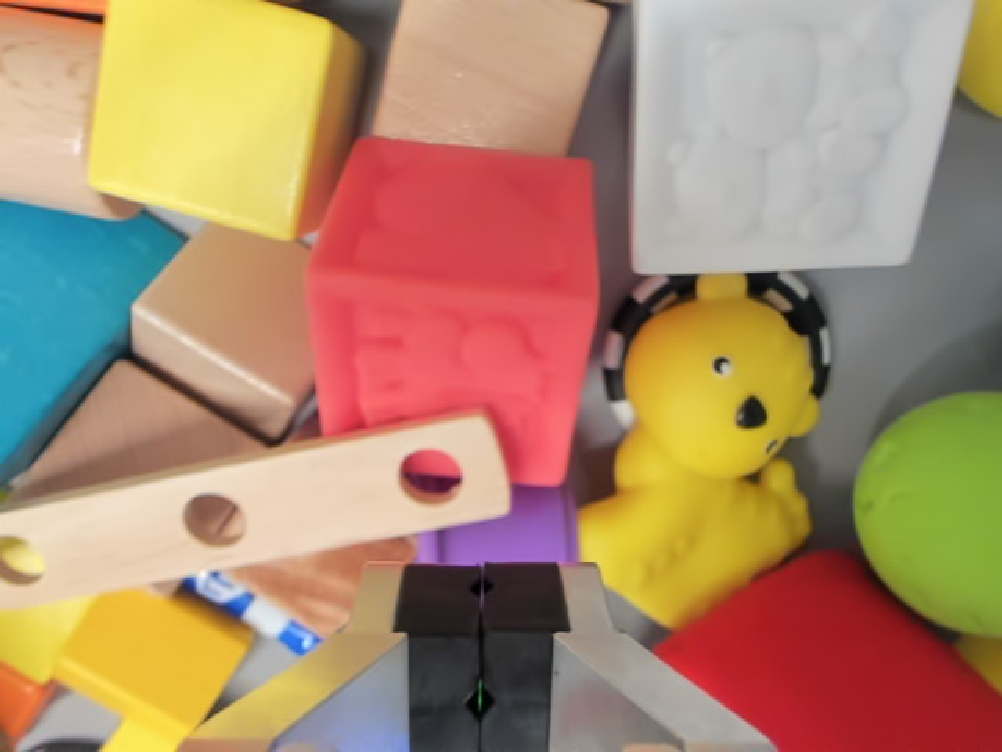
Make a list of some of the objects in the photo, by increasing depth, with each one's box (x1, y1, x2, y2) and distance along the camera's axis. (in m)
red rubber block: [307, 138, 598, 486]; 0.144 m
white rubber block: [633, 0, 972, 274]; 0.151 m
yellow wooden block: [89, 0, 363, 240]; 0.158 m
natural wood block: [0, 8, 139, 218]; 0.161 m
wooden strip with holes: [0, 412, 510, 609]; 0.168 m
natural wood block: [374, 0, 609, 155]; 0.169 m
yellow bear toy: [579, 276, 819, 628]; 0.184 m
green ball: [853, 392, 1002, 638]; 0.186 m
red rubber block: [656, 551, 1002, 752]; 0.187 m
purple block: [418, 486, 579, 566]; 0.188 m
blue block: [0, 202, 185, 483]; 0.190 m
natural wood block: [132, 226, 313, 440]; 0.193 m
natural wood block: [11, 360, 261, 504]; 0.200 m
black and white ring: [603, 273, 831, 428]; 0.208 m
yellow wooden block: [55, 591, 252, 752]; 0.211 m
natural wood block: [227, 539, 416, 638]; 0.212 m
yellow wooden block: [0, 597, 92, 683]; 0.223 m
red rubber block: [0, 663, 55, 743]; 0.232 m

